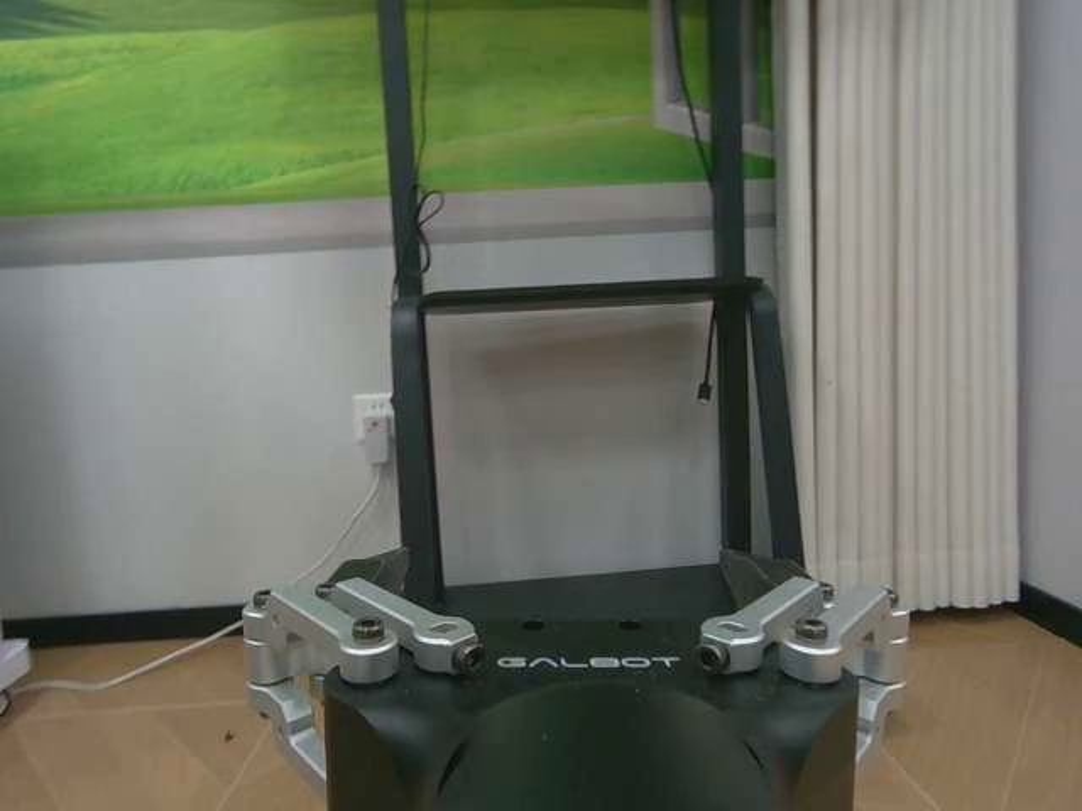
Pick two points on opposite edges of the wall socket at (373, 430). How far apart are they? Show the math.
Physical size ≈ 12.2 cm
Opposite edges: (373, 394), (373, 463)
Size in pixels = 463 - 394 = 69 px
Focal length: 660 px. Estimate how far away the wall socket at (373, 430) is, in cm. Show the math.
Depth = focal length · physical size / size in pixels = 660 · 12.2 / 69 = 116.7 cm
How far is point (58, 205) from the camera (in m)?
1.105
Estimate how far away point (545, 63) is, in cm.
111.4
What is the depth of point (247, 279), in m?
1.135
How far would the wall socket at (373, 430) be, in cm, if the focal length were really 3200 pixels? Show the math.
Depth = focal length · physical size / size in pixels = 3200 · 12.2 / 69 = 565.8 cm
